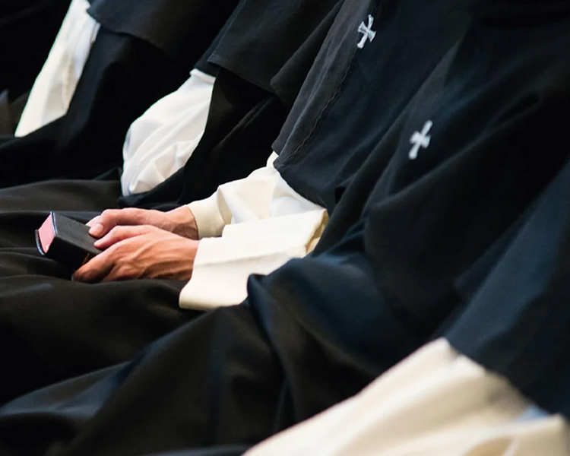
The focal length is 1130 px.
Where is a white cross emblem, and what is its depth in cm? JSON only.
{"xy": [420, 140], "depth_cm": 137.3}
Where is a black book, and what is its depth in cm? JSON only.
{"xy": [65, 241], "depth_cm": 156.8}
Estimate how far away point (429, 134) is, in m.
1.368
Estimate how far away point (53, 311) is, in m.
1.456
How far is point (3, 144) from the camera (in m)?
2.072
